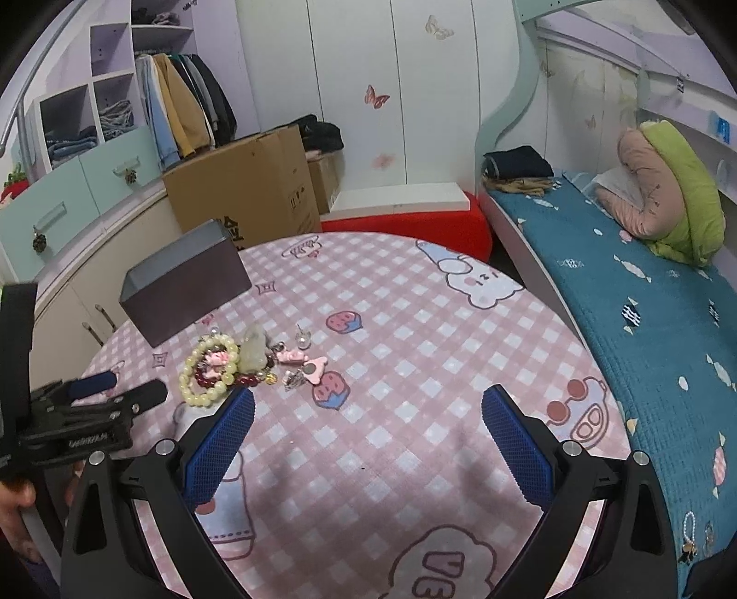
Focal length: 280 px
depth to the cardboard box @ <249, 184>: 29.6 in
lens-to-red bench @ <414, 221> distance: 46.9 in
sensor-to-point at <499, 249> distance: 55.5 in
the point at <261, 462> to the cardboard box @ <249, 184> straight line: 32.2 in
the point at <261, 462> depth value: 6.1 in
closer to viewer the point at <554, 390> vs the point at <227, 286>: The point at <554, 390>
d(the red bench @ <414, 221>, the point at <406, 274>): 38.8 in
